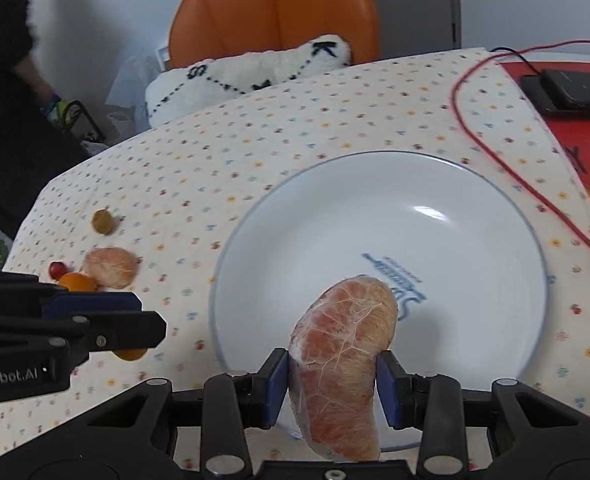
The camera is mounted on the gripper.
For this photo, is point <51, 281> or point <165, 84> closer to the camera? Tell me briefly.
Point <51, 281> is in front.
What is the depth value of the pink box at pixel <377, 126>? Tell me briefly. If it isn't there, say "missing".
missing
Which of these two is further from the camera: point <502, 16>, point <220, 192>? Tell me briefly.
Point <502, 16>, I'd say.
Locate a peeled pomelo segment with one point. If it isn't there, say "missing".
<342, 367>
